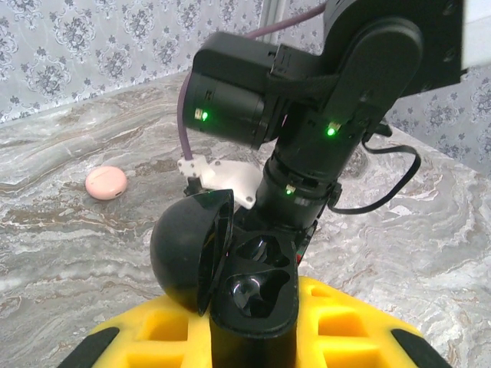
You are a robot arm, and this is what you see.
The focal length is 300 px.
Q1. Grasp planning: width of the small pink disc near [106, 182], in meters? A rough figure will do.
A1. Roughly 0.05 meters

